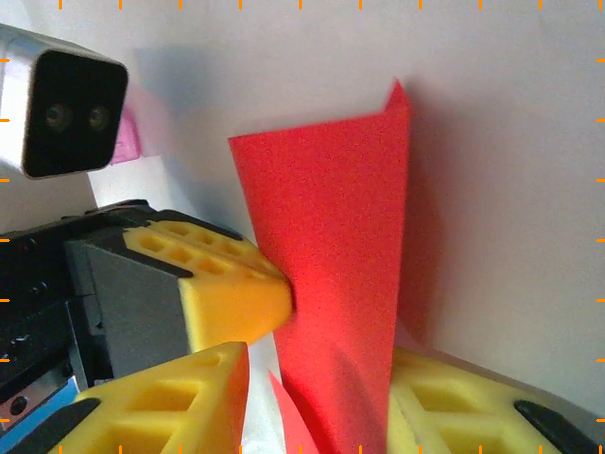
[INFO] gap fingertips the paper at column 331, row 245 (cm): 3.0
